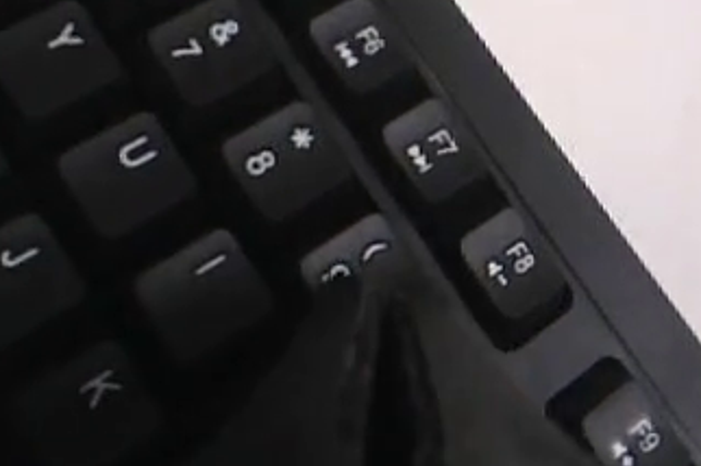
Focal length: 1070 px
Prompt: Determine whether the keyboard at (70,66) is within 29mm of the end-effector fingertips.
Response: nope

